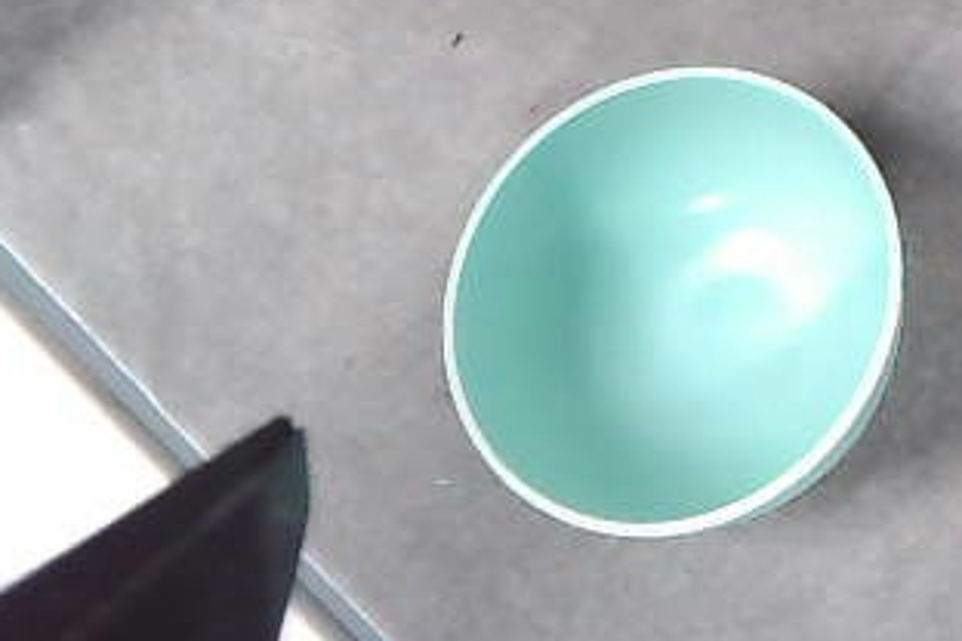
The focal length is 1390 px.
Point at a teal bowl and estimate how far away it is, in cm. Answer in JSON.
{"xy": [670, 322], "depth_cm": 38.9}
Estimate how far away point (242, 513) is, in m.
0.11
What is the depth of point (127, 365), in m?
0.46
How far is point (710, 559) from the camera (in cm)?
36.5
